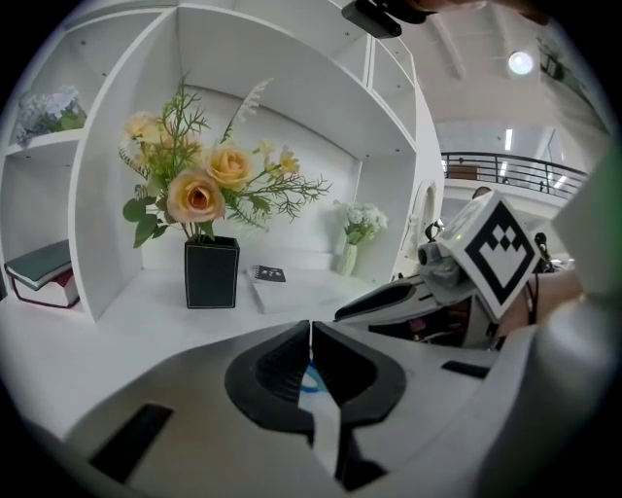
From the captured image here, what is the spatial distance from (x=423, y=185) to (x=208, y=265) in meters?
1.497

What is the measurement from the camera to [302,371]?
0.087 m

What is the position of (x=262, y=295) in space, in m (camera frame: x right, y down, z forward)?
(-0.102, 0.099, 0.299)

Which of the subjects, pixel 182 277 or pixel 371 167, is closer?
pixel 182 277

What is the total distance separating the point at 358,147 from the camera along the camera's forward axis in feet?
1.557

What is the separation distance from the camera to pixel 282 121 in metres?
0.373

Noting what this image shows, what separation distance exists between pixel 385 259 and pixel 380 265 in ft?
0.093

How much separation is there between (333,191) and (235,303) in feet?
1.651

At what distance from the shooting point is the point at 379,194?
0.510 meters

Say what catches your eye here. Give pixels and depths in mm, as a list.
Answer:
- black vase [211,275]: 216 mm

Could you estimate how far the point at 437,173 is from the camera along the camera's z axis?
1334 millimetres

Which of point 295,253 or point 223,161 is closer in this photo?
point 223,161

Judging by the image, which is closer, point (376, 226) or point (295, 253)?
point (376, 226)

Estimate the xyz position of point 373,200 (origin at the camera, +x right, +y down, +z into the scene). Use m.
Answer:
(0.247, -0.188, 0.530)

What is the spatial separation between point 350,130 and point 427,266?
18.85 inches

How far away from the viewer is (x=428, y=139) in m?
1.012

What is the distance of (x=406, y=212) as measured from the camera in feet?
1.395

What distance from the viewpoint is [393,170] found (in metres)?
0.460
